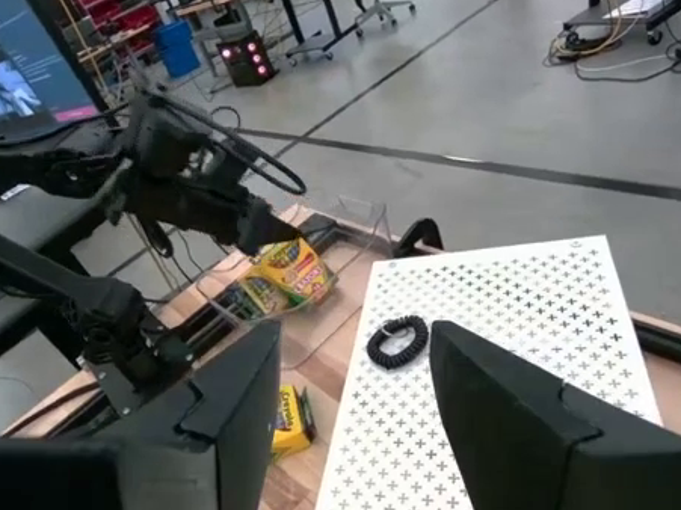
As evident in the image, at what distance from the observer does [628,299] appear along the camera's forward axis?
1651mm

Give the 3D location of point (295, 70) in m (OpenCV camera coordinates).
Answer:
(-0.490, -1.967, 5.206)

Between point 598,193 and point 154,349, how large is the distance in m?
1.998

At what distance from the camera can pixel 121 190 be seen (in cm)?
47.9

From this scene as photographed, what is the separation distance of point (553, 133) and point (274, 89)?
312.0cm

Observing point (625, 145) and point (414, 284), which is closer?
point (414, 284)

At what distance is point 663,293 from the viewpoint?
1.632 m

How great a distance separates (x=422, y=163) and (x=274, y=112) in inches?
80.56

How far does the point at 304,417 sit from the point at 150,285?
229.8 centimetres

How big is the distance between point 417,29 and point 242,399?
5314mm

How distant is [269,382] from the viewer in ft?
0.290

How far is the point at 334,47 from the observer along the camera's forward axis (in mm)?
5294

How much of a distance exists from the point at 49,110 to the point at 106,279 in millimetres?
505

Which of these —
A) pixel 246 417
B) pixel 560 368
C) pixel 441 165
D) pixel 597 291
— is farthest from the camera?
pixel 441 165

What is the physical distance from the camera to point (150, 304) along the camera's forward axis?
86.7 cm

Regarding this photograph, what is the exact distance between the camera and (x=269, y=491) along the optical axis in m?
0.514

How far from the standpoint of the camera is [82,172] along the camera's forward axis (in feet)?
1.525

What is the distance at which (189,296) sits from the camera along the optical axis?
2.752 ft

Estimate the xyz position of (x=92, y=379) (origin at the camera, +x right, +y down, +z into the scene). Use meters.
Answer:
(-0.394, 0.198, 0.755)

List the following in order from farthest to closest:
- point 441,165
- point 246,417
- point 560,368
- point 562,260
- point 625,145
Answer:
point 441,165, point 625,145, point 562,260, point 560,368, point 246,417

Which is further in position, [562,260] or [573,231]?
[573,231]

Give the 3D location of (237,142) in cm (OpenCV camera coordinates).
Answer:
(-11.0, -11.9, 51.7)

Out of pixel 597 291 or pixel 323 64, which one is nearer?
pixel 597 291
